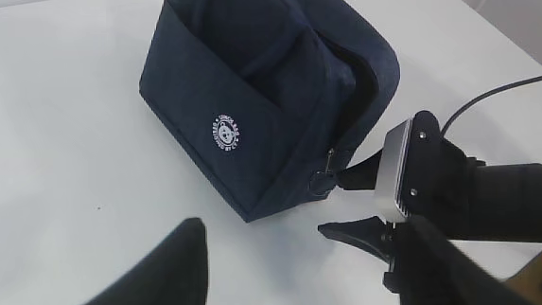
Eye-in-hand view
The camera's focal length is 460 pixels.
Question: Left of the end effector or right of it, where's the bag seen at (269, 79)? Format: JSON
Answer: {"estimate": "left"}

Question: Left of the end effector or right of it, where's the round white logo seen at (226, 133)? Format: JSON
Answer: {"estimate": "left"}

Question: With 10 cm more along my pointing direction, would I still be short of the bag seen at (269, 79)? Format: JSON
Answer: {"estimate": true}

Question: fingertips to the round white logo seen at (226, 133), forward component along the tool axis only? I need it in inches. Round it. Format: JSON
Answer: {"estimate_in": 12}

